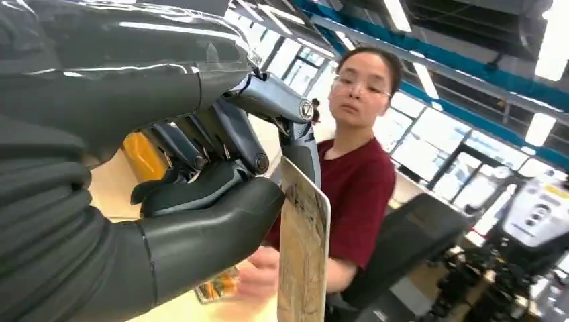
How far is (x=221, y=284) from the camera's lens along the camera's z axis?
42.2 cm
